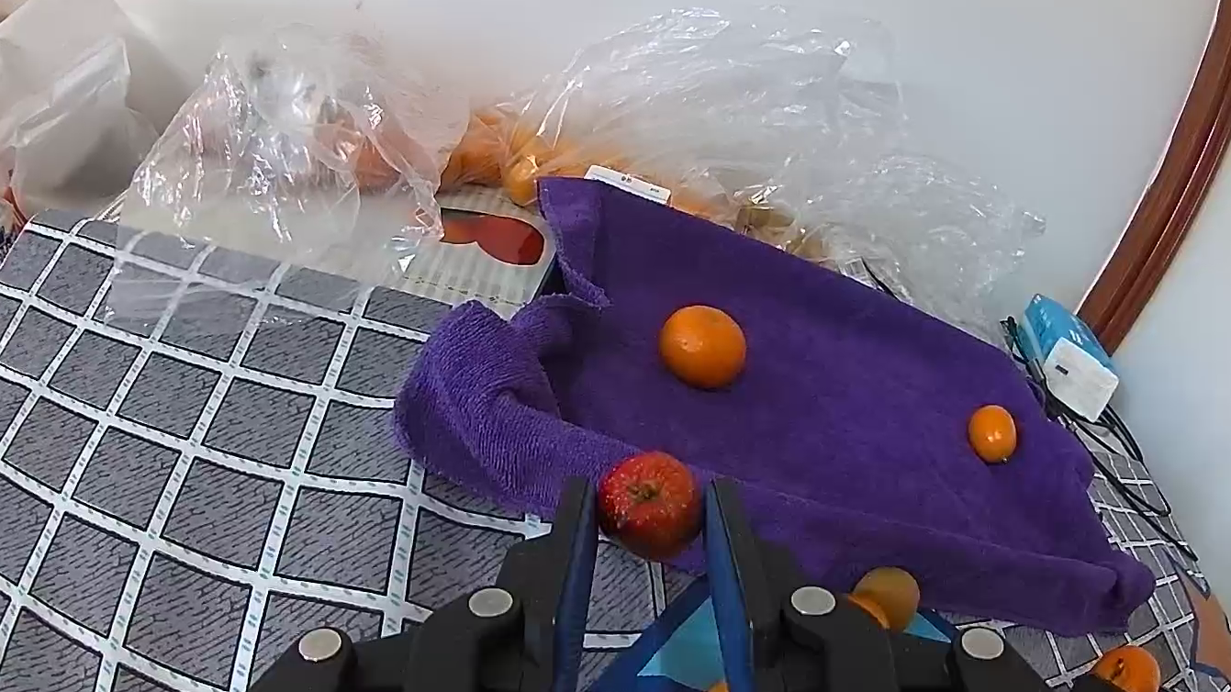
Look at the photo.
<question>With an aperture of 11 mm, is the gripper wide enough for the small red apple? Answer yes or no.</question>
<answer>no</answer>
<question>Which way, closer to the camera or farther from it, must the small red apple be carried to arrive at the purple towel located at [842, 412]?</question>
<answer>farther</answer>
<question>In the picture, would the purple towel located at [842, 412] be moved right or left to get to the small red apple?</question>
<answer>left</answer>
